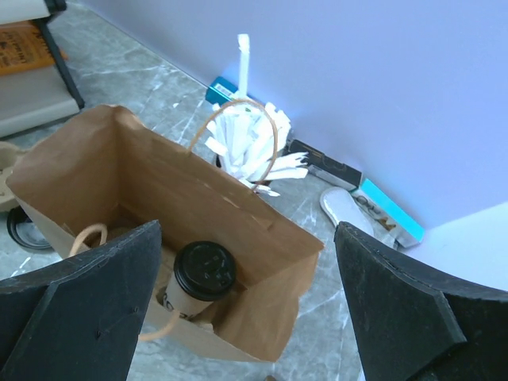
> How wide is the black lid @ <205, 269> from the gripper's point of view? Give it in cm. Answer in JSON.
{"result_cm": 8.3}
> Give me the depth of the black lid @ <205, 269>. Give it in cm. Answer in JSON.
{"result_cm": 42.4}
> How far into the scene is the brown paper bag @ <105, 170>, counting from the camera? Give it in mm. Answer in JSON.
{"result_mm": 383}
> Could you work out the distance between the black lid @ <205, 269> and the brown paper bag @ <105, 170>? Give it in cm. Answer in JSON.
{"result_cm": 18.1}
